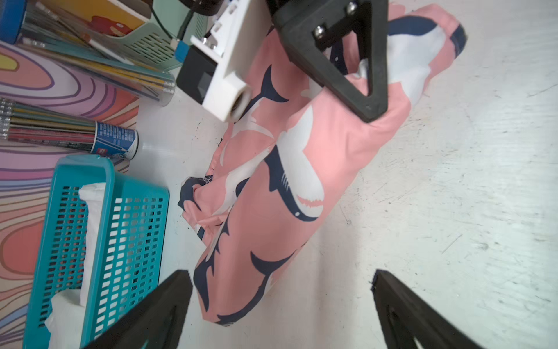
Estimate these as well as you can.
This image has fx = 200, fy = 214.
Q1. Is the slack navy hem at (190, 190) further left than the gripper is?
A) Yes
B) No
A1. A

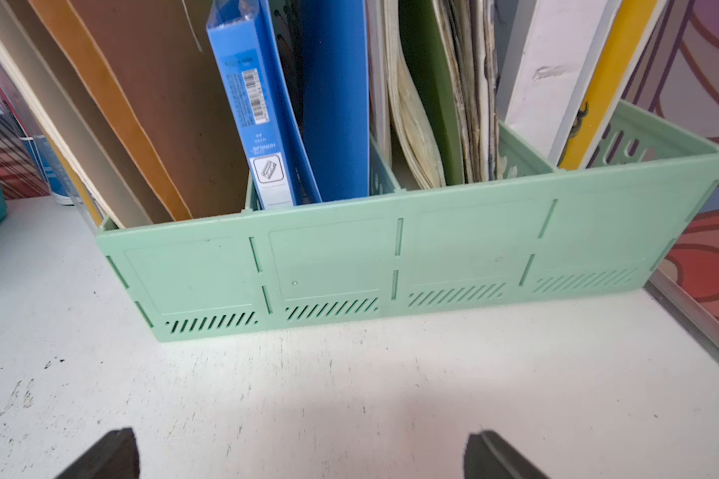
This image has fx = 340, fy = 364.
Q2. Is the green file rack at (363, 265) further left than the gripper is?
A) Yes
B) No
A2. B

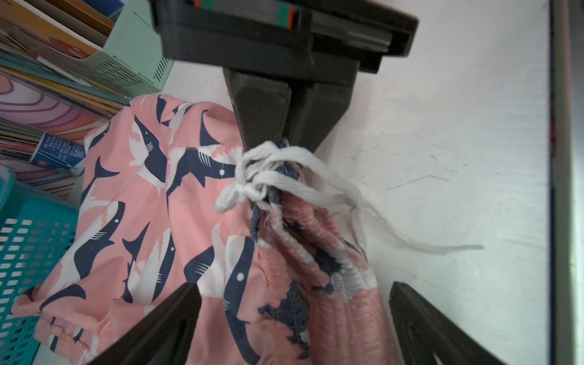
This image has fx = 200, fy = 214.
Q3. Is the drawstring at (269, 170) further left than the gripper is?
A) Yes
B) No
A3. A

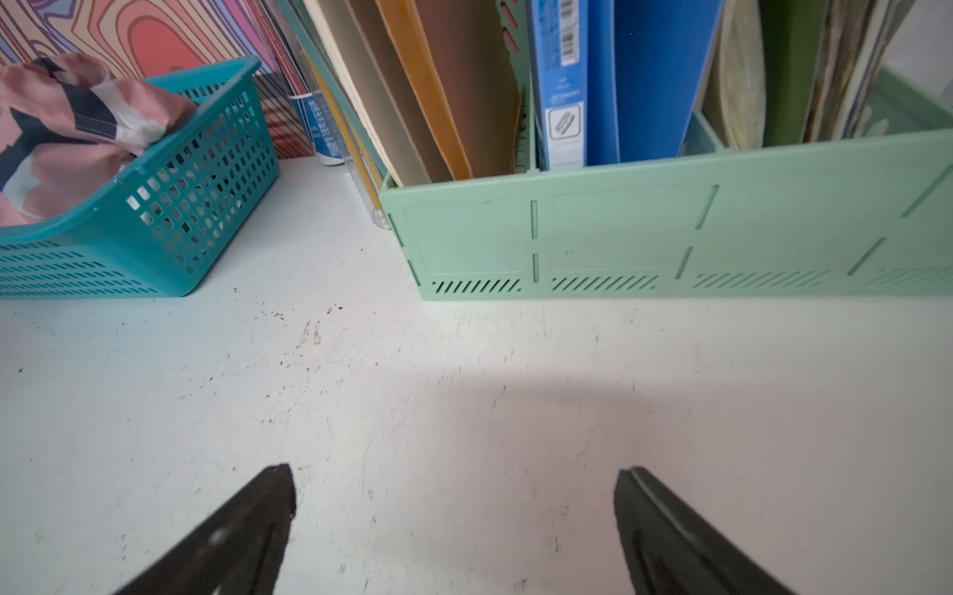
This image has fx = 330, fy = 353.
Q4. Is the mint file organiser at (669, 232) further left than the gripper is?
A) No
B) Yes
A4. A

